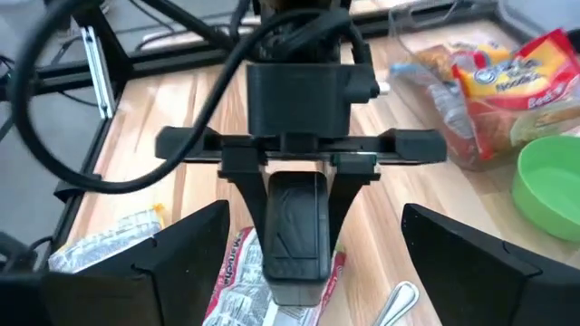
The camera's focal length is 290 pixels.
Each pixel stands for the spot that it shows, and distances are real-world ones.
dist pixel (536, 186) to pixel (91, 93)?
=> 0.719 m
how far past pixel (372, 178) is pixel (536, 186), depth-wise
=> 0.153 m
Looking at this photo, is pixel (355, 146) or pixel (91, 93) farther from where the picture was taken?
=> pixel (91, 93)
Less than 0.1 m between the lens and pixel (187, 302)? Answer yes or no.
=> yes
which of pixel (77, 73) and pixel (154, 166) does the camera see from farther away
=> pixel (77, 73)
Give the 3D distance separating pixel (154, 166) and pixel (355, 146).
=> 0.332 m
